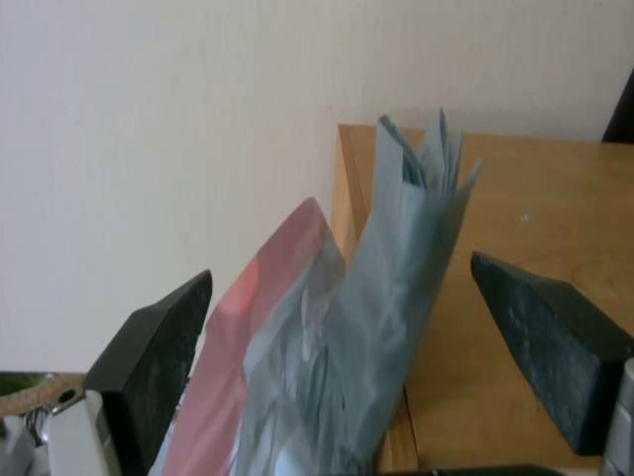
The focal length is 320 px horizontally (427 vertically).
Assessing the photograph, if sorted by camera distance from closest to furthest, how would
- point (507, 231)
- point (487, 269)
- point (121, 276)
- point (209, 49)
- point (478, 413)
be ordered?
point (487, 269)
point (478, 413)
point (507, 231)
point (209, 49)
point (121, 276)

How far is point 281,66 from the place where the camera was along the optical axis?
0.422 meters

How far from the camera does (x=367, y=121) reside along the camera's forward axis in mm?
456

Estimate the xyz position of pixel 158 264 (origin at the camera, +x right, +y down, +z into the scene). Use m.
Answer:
(-0.270, 0.036, 0.537)

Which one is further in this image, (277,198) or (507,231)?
(277,198)

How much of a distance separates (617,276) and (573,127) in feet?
1.031

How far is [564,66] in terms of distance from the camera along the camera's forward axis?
0.443 m

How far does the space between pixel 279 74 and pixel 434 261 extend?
362 mm

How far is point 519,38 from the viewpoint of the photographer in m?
0.425

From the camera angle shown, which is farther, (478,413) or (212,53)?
(212,53)

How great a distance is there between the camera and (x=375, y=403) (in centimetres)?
13.9

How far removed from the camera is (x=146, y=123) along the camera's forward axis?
0.443 m

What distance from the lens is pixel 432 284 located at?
0.125m

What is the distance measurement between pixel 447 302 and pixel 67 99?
19.76 inches

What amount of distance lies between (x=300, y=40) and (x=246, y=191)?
0.180 meters

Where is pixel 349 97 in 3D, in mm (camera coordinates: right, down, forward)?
(42, -143, 442)

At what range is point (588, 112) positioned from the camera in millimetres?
470

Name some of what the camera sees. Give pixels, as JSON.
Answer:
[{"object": "grey bag", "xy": [344, 317]}]
